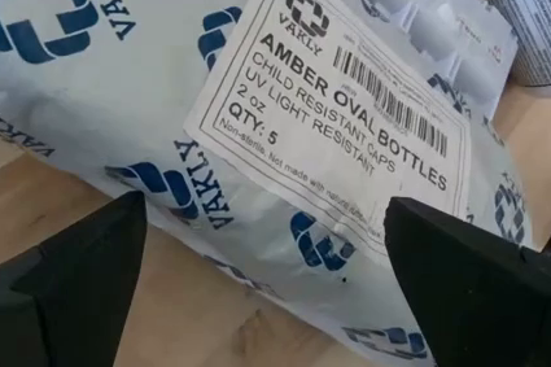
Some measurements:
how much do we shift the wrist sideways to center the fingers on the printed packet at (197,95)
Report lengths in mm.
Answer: left by 17 mm
